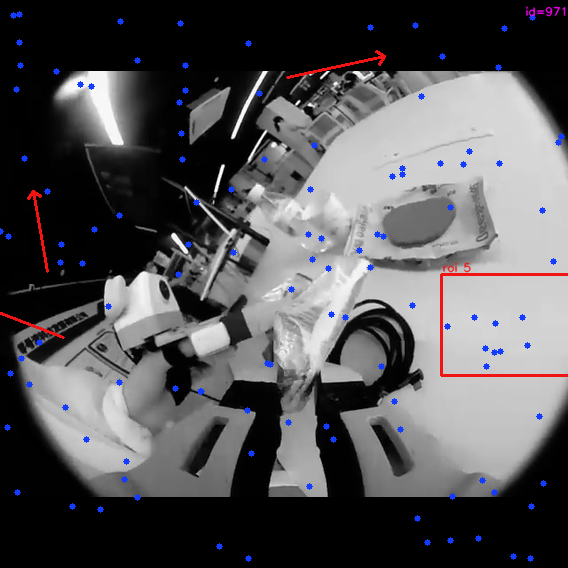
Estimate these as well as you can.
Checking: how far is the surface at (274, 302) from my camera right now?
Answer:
17.7 centimeters
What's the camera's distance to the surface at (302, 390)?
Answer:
8.8 centimeters
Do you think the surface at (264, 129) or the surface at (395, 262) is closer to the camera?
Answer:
The surface at (395, 262)
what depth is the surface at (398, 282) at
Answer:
19.2 centimeters
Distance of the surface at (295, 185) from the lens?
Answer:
431.5 centimeters
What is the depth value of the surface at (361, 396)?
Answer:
6.7 centimeters
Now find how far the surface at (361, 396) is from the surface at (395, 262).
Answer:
18.6 centimeters
